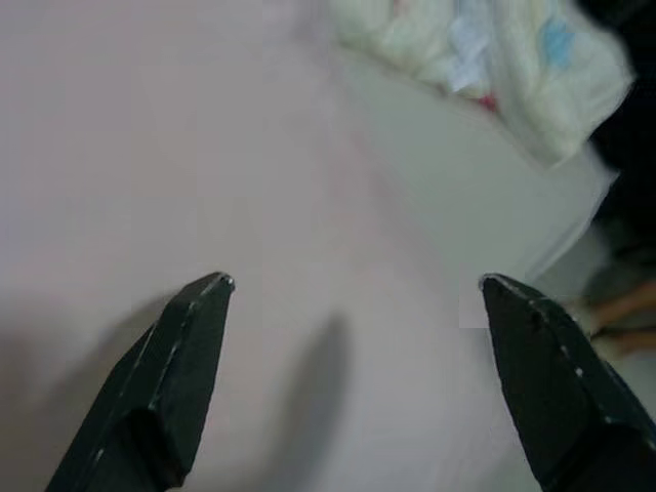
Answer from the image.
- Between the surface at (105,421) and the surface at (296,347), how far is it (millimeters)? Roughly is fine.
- 86 mm.
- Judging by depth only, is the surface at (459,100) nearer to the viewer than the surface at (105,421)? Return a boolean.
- False
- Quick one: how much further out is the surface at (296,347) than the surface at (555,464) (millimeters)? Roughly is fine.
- 71 mm.
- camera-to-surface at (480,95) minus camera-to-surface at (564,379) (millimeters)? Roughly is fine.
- 659 mm.
